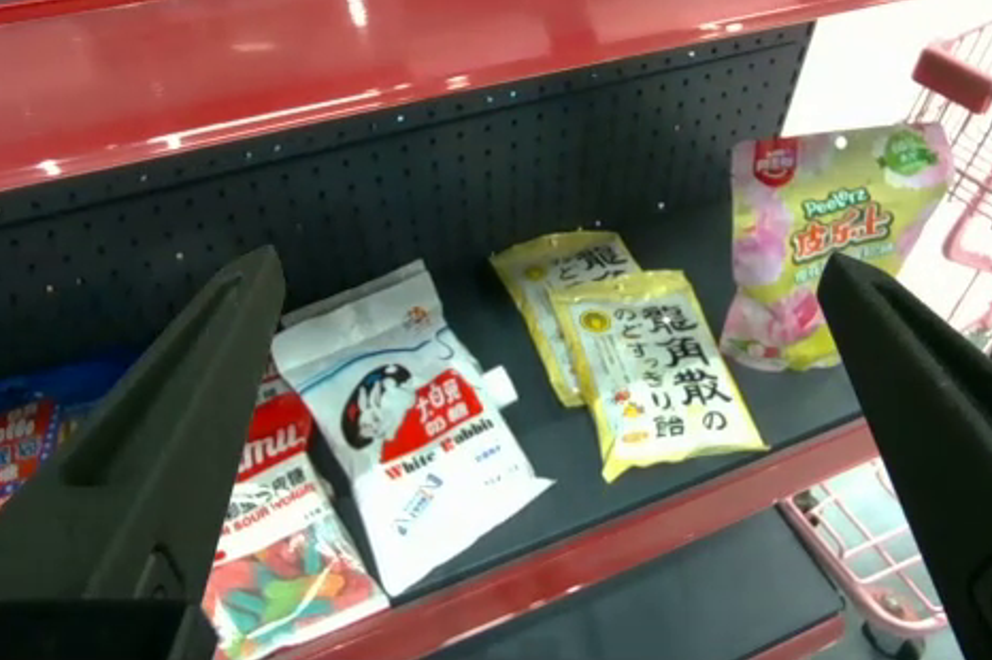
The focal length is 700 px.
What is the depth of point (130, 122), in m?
0.172
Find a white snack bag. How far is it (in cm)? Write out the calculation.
Position in the image: (373, 360)
Opposite edges: (335, 310), (472, 543)
Size in the image = sqrt((472 - 335)^2 + (543 - 310)^2) = 270 px
Actual size ≈ 21.2 cm
Depth = focal length * actual size / size in the image = 700 * 21.2 / 270 = 55.0 cm
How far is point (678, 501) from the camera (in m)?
0.527
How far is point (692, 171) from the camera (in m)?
0.725
